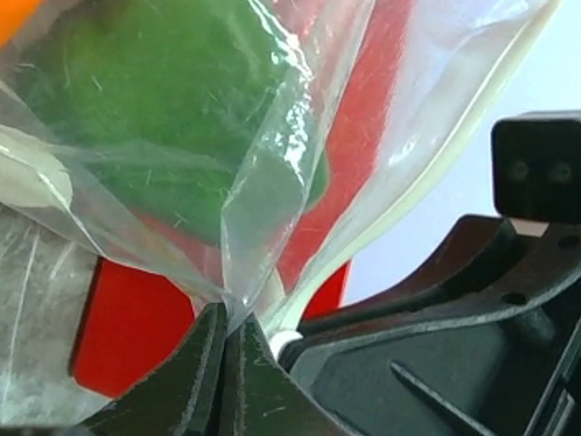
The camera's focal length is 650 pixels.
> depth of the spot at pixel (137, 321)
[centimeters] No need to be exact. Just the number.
29
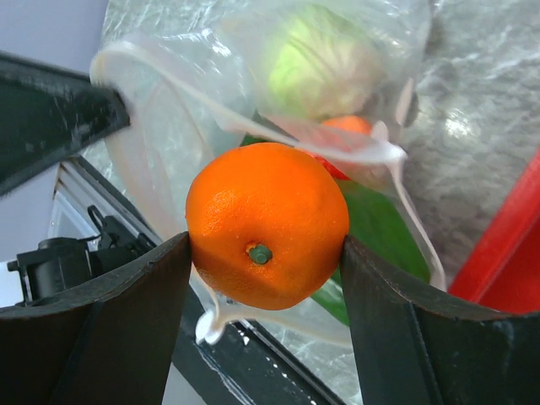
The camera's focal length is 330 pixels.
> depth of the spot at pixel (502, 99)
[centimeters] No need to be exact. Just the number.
23
